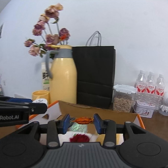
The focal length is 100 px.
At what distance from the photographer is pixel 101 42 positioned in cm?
56.3

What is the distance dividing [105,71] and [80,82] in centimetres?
15.6

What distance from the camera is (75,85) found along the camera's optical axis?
0.468 m

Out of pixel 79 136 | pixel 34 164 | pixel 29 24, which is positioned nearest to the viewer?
pixel 34 164

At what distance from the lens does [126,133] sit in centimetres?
7.2

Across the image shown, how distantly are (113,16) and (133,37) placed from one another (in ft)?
0.637

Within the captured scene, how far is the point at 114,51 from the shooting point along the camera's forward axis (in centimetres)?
43.2

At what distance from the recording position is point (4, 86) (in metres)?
1.215

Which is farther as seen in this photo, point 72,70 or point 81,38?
point 81,38

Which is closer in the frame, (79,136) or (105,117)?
(79,136)

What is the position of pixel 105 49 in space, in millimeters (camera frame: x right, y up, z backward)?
(106, 178, -453)

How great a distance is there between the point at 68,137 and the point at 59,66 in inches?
11.77

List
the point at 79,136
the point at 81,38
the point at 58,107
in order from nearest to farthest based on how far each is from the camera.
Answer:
the point at 79,136 < the point at 58,107 < the point at 81,38

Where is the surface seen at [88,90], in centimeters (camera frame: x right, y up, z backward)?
(2.4, -3.7, -53.0)

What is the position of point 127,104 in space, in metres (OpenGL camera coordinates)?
(0.214, -0.095, -0.427)

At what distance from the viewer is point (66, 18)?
61.5cm

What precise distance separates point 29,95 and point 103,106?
32.28 inches

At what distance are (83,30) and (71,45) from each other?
137mm

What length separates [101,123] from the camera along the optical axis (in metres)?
0.097

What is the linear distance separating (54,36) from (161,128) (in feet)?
2.275

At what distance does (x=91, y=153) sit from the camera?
0.044 meters

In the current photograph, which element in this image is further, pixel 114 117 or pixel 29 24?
pixel 29 24

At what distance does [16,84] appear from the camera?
1.016 metres
